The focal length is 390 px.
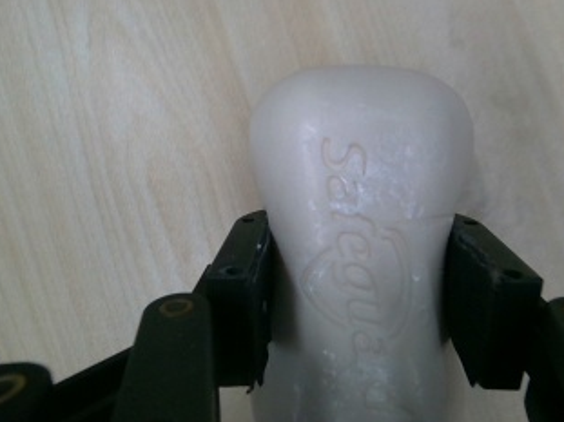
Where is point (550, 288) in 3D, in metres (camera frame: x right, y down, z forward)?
(0.089, 0.026, 0.123)

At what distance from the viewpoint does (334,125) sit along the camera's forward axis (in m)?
0.07

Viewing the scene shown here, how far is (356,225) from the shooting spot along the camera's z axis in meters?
0.07

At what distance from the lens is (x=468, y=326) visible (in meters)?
0.07

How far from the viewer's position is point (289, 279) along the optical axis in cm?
7.7

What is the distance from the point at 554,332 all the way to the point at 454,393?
0.208 ft

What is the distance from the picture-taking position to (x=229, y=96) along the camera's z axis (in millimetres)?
130

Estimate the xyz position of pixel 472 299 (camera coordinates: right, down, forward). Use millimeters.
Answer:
(36, 17, 71)

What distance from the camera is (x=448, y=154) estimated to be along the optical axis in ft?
0.24

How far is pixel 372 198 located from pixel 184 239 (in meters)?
0.08

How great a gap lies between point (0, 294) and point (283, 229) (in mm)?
113

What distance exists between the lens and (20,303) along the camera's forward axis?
13.7 centimetres

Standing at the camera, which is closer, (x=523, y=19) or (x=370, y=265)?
(x=370, y=265)

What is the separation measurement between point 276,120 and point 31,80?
0.337 ft

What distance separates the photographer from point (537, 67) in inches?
4.80

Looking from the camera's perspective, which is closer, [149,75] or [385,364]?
[385,364]

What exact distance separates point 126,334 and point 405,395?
0.10 m

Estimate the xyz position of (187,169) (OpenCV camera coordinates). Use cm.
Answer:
(-3.0, -1.4, 13.2)

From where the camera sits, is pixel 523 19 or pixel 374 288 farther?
pixel 523 19

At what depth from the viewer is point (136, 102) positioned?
13.2 cm

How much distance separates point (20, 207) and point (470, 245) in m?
0.14
